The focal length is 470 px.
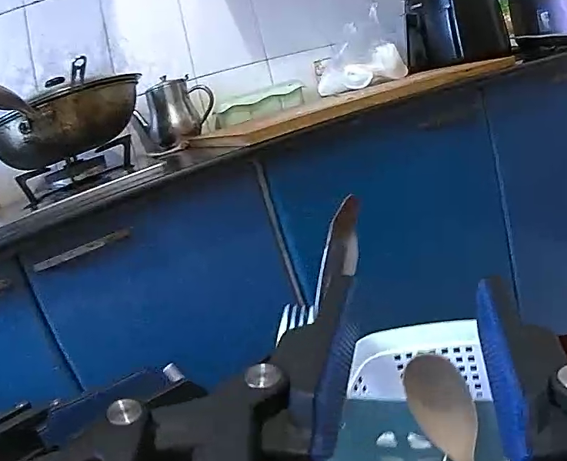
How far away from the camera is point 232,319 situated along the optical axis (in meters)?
0.705

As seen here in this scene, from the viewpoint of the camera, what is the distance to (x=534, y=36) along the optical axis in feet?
3.666

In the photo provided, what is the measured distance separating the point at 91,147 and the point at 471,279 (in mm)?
760

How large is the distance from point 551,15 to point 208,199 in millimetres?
1072

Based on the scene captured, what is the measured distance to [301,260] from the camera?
2.408 feet

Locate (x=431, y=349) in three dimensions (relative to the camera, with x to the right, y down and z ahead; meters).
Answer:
(0.112, 0.097, 0.354)

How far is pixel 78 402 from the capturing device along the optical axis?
0.555ft

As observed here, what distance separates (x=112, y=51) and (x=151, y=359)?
0.731 m

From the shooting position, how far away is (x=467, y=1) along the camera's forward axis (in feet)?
3.203

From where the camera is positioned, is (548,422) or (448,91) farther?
(448,91)

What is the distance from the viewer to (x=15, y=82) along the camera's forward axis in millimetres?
951

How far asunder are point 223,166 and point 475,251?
0.521 metres

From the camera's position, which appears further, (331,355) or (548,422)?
(331,355)

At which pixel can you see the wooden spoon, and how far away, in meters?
(445, 405), 0.191 meters

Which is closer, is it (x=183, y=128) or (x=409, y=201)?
(x=409, y=201)

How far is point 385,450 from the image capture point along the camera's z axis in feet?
0.765

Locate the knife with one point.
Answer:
(341, 243)

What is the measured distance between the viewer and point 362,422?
231mm

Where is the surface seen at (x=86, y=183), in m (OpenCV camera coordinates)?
(-0.361, -0.071, 0.800)
